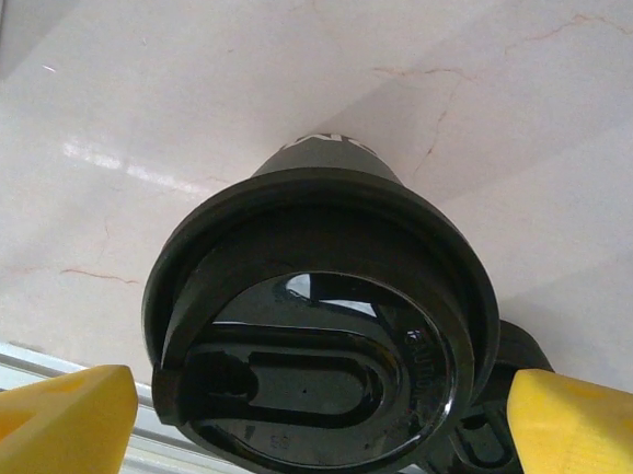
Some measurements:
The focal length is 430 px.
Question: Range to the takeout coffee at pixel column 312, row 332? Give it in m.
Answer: About 0.090 m.

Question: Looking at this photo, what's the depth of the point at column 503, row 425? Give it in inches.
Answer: About 8.0 in.

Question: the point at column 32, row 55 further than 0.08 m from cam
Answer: Yes.

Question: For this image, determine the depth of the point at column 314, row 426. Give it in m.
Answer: About 0.099 m.

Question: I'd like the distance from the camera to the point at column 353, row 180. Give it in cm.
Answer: About 9.0 cm.

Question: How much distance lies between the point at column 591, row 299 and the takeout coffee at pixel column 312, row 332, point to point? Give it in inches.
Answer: About 7.9 in.

